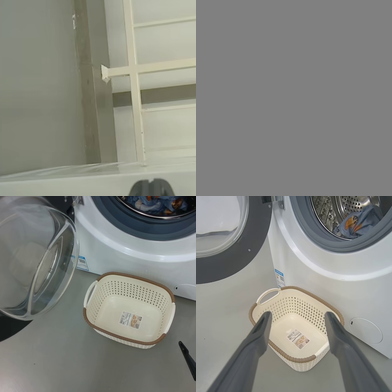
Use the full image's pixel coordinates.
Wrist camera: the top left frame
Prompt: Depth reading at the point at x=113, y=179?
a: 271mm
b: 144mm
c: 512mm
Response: c

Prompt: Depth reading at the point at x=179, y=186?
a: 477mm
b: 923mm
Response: a

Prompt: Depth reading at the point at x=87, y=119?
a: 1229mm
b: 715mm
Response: a

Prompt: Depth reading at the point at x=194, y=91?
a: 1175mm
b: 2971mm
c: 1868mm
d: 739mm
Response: a

